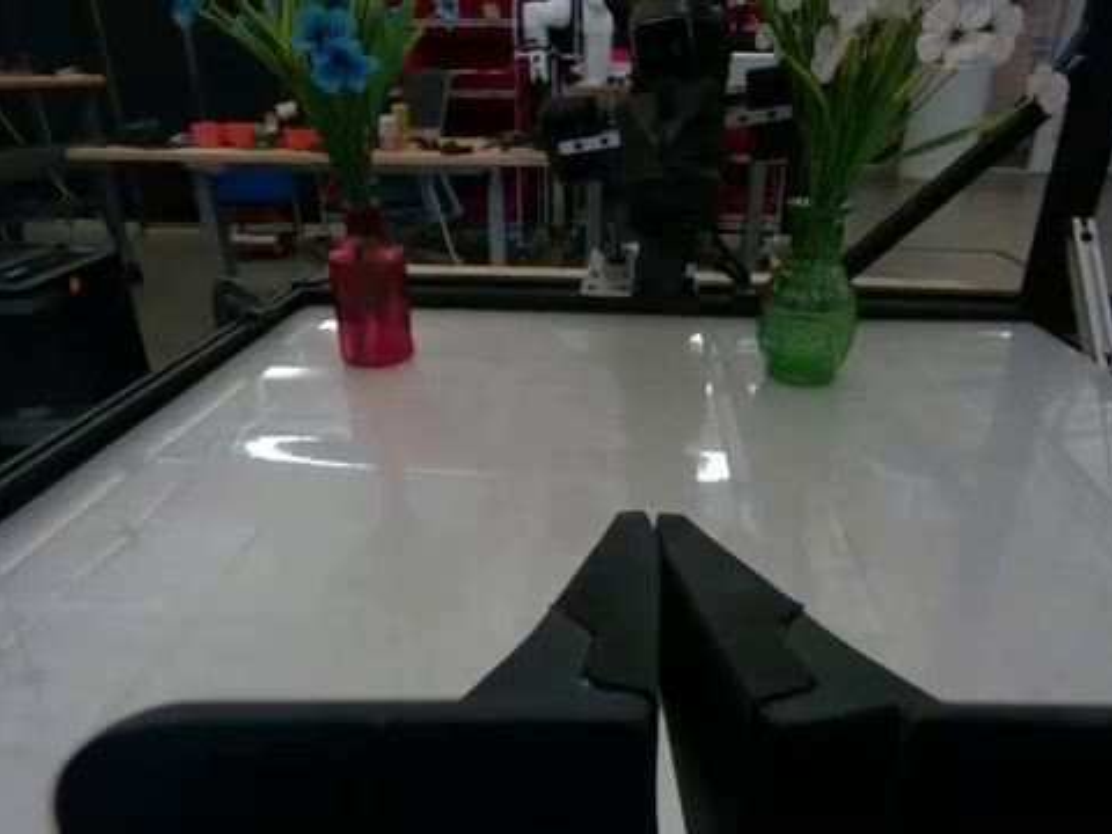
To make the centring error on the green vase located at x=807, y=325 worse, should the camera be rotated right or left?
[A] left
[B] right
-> A
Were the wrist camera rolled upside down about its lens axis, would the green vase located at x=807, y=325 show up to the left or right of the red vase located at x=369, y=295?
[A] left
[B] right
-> A
